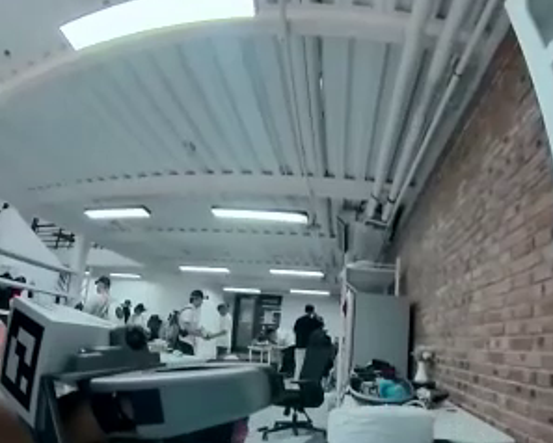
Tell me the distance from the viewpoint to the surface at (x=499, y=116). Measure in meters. 1.07
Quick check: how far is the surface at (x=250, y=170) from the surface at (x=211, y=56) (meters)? 1.54
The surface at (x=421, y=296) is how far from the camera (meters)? 2.08
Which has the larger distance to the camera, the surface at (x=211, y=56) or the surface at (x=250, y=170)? surface at (x=250, y=170)
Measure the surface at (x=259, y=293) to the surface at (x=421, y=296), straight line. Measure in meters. 2.99
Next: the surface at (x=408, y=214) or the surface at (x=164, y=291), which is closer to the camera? surface at (x=408, y=214)
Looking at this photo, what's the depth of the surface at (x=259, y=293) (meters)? 4.61
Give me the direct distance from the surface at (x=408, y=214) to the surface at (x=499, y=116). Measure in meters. 2.06
